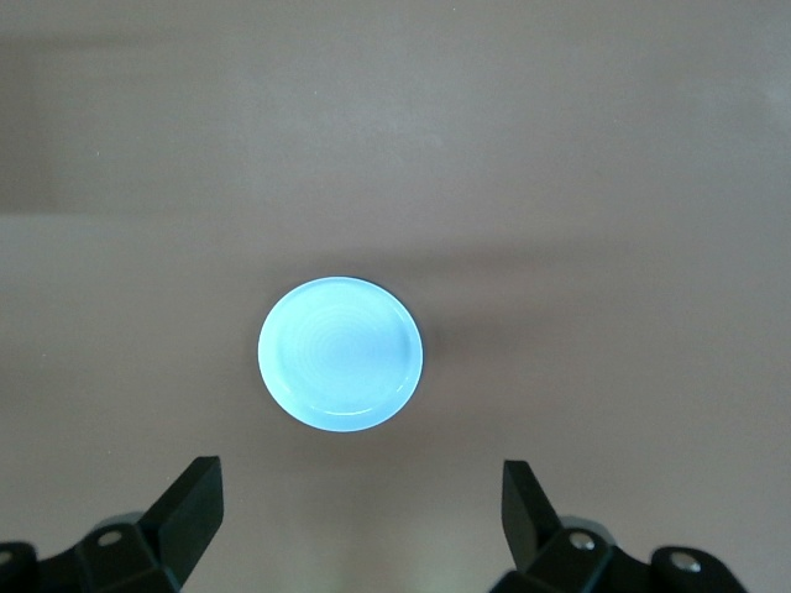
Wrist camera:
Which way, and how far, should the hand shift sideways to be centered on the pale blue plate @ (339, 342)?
Around 5.3 centimetres left.
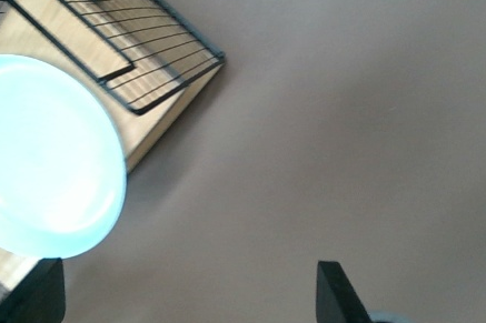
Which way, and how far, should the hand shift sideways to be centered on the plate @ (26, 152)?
Around 16.1 centimetres left.
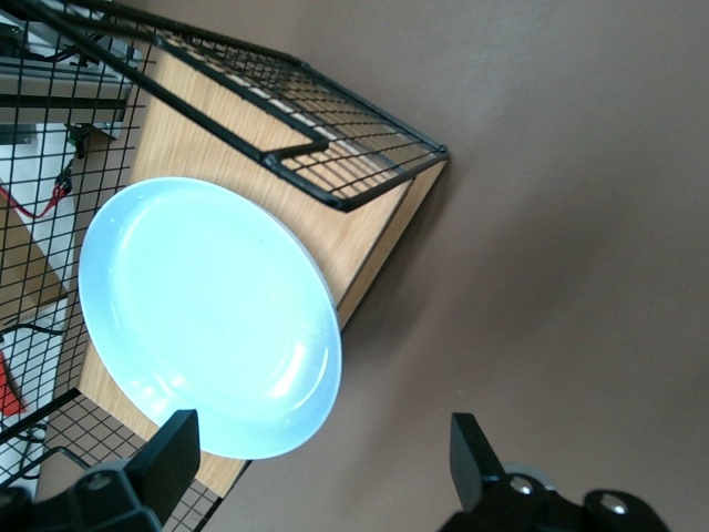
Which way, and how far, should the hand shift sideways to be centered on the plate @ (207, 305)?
Around 8.3 centimetres left.
